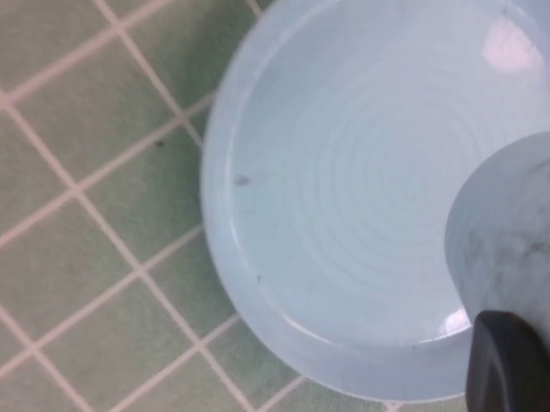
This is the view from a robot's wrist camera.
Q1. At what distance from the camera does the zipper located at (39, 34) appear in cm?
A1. This photo doesn't show any zipper.

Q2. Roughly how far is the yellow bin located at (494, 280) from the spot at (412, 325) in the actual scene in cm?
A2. I can't tell, because I don't see any yellow bin.

